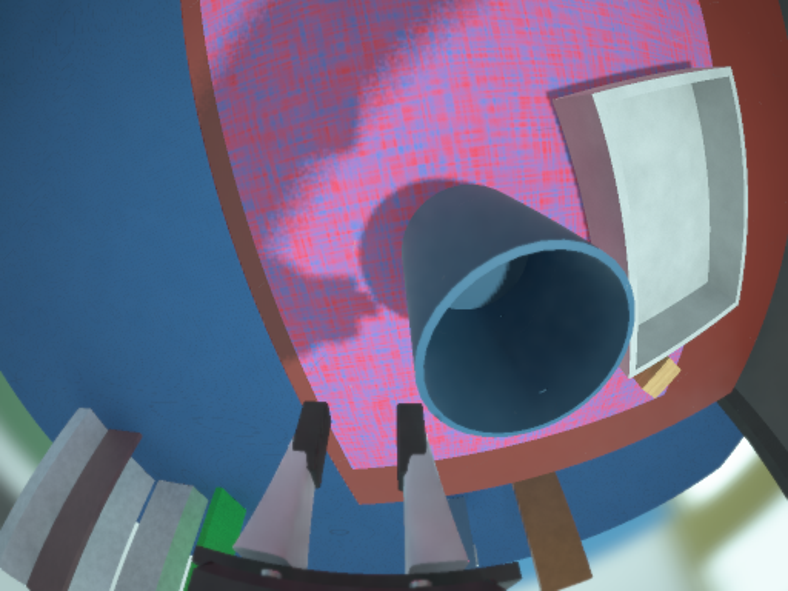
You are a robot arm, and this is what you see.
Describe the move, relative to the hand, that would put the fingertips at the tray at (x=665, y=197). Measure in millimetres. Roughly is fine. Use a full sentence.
In the tool frame, the tray at (x=665, y=197) is offset from the fingertips by 222 millimeters right, 82 millimeters up and 103 millimeters forward.

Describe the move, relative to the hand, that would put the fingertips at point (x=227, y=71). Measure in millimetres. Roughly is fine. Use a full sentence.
In the tool frame, point (x=227, y=71) is offset from the fingertips by 88 millimeters left, 151 millimeters up and 104 millimeters forward.

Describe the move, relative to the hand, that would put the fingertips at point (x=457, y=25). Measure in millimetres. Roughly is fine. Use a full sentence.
In the tool frame, point (x=457, y=25) is offset from the fingertips by 50 millimeters right, 172 millimeters up and 104 millimeters forward.

